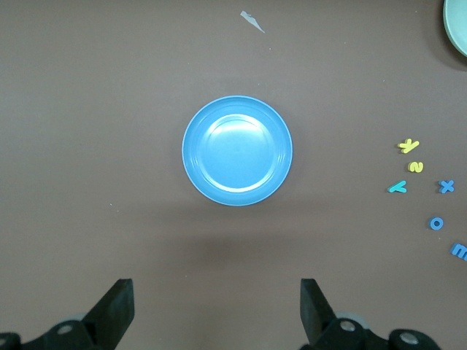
gripper cam: up or down to line up with the blue plate at column 237, row 140? Tell me briefly.
Camera frame says up.
side-to-side offset of the blue plate at column 237, row 140 from fingertips
Tell me briefly.
Probably 13 mm right.
